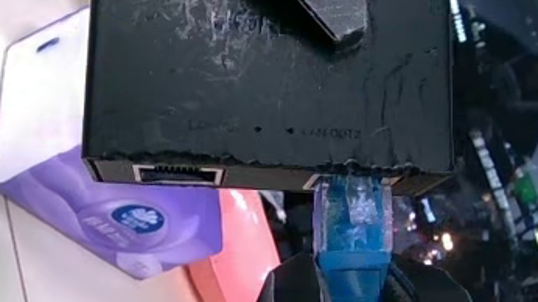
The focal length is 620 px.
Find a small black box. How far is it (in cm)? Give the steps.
Location: (216, 87)
Edge pixels: (92, 27), (449, 45)
Span in the image = sqrt((449 - 92)^2 + (45 - 27)^2) = 357 px
Real span: about 6.0 cm
Depth = focal length * real span / span in the image = 620 * 6.0 / 357 = 10.4 cm
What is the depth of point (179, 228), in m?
0.358
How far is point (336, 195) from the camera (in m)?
0.102
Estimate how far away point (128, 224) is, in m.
0.343
